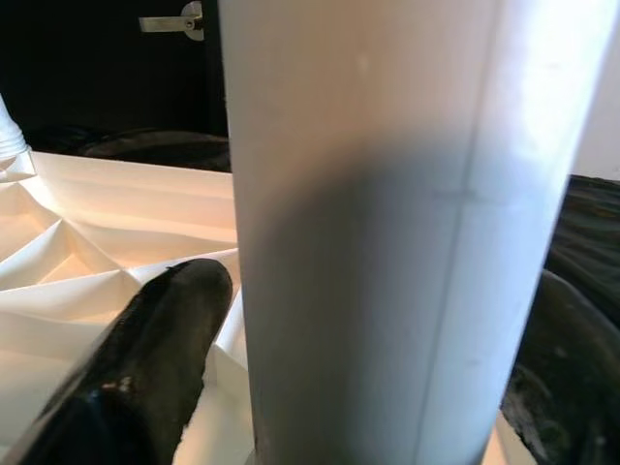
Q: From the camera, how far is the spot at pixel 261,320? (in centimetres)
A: 6.3
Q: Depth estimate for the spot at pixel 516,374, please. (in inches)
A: 2.7
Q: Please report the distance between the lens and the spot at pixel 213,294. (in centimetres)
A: 8.7
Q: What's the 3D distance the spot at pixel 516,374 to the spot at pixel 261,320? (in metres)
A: 0.046
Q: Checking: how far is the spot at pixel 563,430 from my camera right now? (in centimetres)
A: 6.1
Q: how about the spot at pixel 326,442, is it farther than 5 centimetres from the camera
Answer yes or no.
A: Yes.
